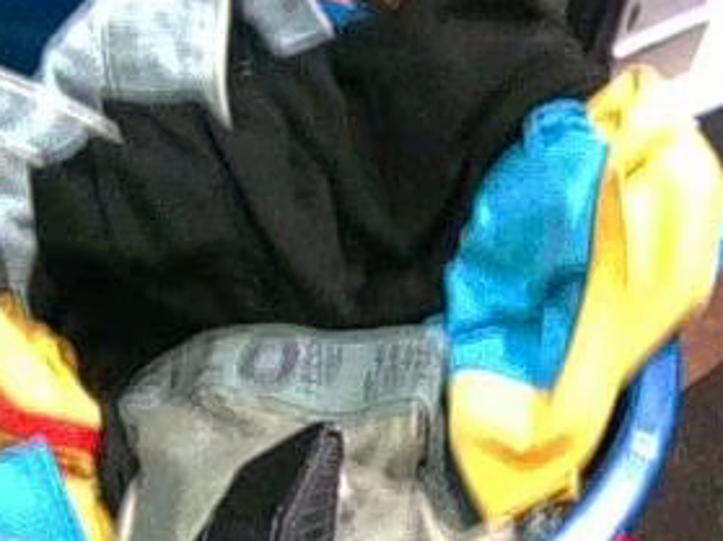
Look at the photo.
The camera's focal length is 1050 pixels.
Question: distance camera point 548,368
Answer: 0.324 m

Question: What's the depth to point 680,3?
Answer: 1.294 m

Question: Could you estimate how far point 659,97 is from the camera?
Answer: 0.351 m

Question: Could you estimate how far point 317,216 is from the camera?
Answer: 0.353 m

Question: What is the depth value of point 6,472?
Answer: 0.301 m

